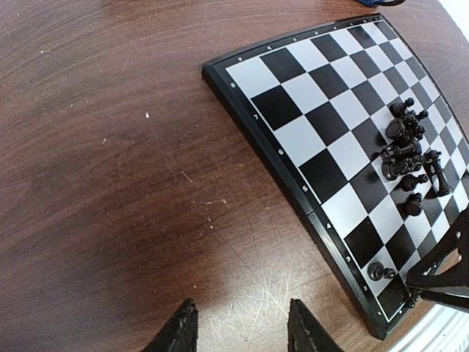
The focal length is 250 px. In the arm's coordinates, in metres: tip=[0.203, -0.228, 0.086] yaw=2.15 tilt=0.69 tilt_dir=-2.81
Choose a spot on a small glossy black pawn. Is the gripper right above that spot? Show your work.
Small glossy black pawn: at (414, 208)
Going straight down, the gripper lands at: (222, 282)
Error right in the image ≈ 0.164 m
Error up in the image ≈ 0.052 m
Image right, in the arm's axes = (cos(yaw), sin(yaw)) = (cos(2.15), sin(2.15)) = (-0.547, 0.837)
Image up, in the arm's axes = (-sin(yaw), cos(yaw)) = (-0.837, -0.547)
Move = error right × image right + error up × image up = 0.164 × (-0.547, 0.837) + 0.052 × (-0.837, -0.547) = (-0.133, 0.109) m
Goal = tip + move = (0.203, -0.228) + (-0.133, 0.109) = (0.070, -0.119) m
Length of the move = √((-0.133)² + 0.109²) = 0.172 m
Lined up (within 0.02 m)? 0.172 ≥ 0.02, so no
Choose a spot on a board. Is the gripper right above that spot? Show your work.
Board: at (308, 93)
Going straight down, the gripper lands at: (222, 282)
Error right in the image ≈ 0.066 m
Error up in the image ≈ 0.148 m
Image right, in the arm's axes = (cos(yaw), sin(yaw)) = (cos(2.15), sin(2.15)) = (-0.547, 0.837)
Image up, in the arm's axes = (-sin(yaw), cos(yaw)) = (-0.837, -0.547)
Move = error right × image right + error up × image up = 0.066 × (-0.547, 0.837) + 0.148 × (-0.837, -0.547) = (-0.160, -0.026) m
Goal = tip + move = (0.203, -0.228) + (-0.160, -0.026) = (0.043, -0.254) m
Length of the move = √((-0.160)² + (-0.026)²) = 0.162 m
Lined up (within 0.02 m)? 0.162 ≥ 0.02, so no
